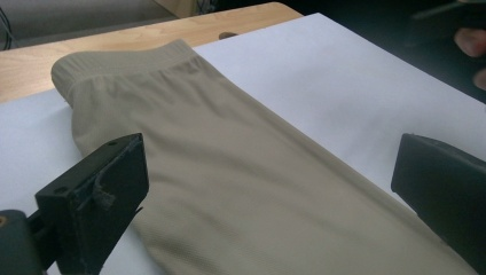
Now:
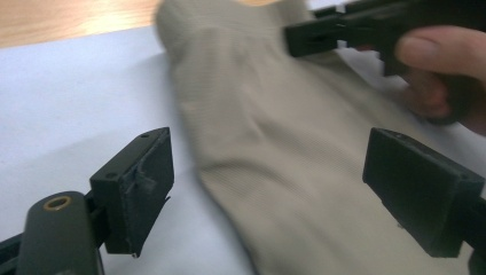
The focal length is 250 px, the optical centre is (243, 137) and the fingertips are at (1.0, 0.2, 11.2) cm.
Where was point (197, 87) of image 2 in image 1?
[86, 124]
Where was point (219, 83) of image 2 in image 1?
[109, 117]
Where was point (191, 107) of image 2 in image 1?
[82, 139]
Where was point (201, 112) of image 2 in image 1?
[90, 142]
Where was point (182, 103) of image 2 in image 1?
[76, 138]
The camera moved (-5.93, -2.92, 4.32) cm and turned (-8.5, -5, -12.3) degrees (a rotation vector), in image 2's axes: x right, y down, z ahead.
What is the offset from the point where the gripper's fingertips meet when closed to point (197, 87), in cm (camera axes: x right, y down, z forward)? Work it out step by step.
Match in image 1: (86, 124)
Lens distortion: small
Corrected for the turn = (86, 124) rotated by (8.5, 5, 12.3) degrees = (121, 58)
Parallax in x = 121 - 197 = -76 px
Pixels from centre = 121 - 243 = -122 px
Depth = (focal length * move right - pixels from centre * move ahead) / parallax = (250 * (-5.93) - (-122) * 4.32) / (-76) = (-1482.5 - (-527.04)) / (-76) = -955.46 / (-76) = 12.6 cm
Right of the camera = (x - centre x) * depth / focal length = (197 - 243) * 12.6 / 250 = -2.3 cm
Down from the camera = (y - centre y) * depth / focal length = (87 - 137) * 12.6 / 250 = -2.5 cm
Offset = (right, down, depth) - fingertips = (-2.3, -2.5, 12.6) - (1.0, 0.2, 11.2) = (-3.3, -2.7, 1.4) cm
Between the fingers? no
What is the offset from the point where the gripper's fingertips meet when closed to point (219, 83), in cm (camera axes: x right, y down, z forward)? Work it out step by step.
Match in image 1: (109, 117)
Lens distortion: small
Corrected for the turn = (109, 117) rotated by (8.5, 5, 12.3) degrees = (143, 55)
Parallax in x = 143 - 219 = -76 px
Pixels from centre = 143 - 243 = -100 px
Depth = (focal length * move right - pixels from centre * move ahead) / parallax = (250 * (-5.93) - (-100) * 4.32) / (-76) = (-1482.5 - (-432)) / (-76) = -1050.5 / (-76) = 13.8 cm
Right of the camera = (x - centre x) * depth / focal length = (219 - 243) * 13.8 / 250 = -1.3 cm
Down from the camera = (y - centre y) * depth / focal length = (83 - 137) * 13.8 / 250 = -3.0 cm
Offset = (right, down, depth) - fingertips = (-1.3, -3.0, 13.8) - (1.0, 0.2, 11.2) = (-2.3, -3.2, 2.6) cm
Between the fingers? no
